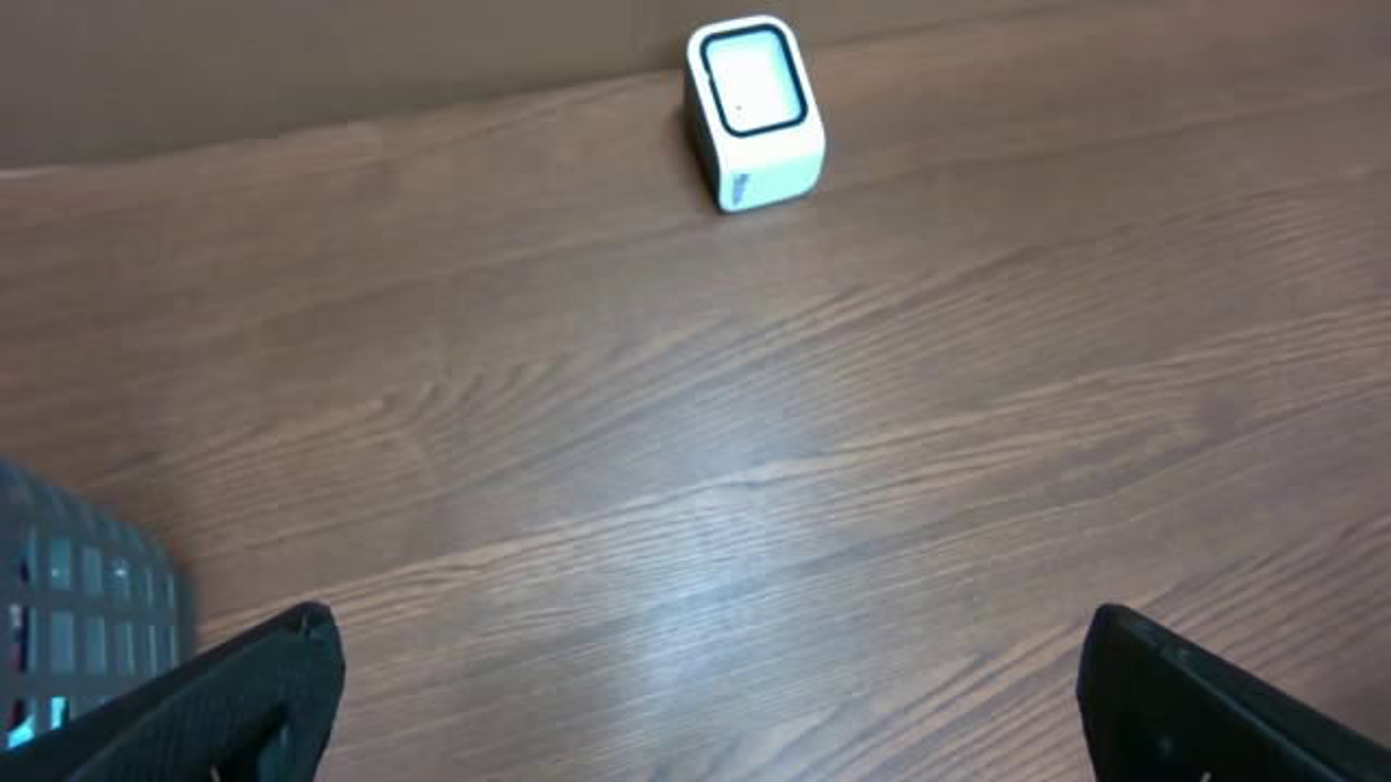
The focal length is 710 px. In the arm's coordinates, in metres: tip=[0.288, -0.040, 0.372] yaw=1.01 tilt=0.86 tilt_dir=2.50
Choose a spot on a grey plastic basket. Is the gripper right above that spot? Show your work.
Grey plastic basket: pixel (94, 587)
Going straight down, the gripper lands at: (634, 681)
Offset right in the image ≈ -0.255 m
Offset up in the image ≈ 0.035 m
Image right, in the arm's axes = (cos(yaw), sin(yaw)) = (cos(1.01), sin(1.01)) = (0.532, 0.847)
Image up, in the arm's axes = (-sin(yaw), cos(yaw)) = (-0.847, 0.532)
Move = offset right × image right + offset up × image up = -0.255 × (0.532, 0.847) + 0.035 × (-0.847, 0.532) = (-0.165, -0.197) m
Goal = tip + move = (0.288, -0.040) + (-0.165, -0.197) = (0.123, -0.237) m
Length of the move = √((-0.165)² + (-0.197)²) = 0.257 m
Lined up (within 0.02 m)? 0.257 ≥ 0.02, so no
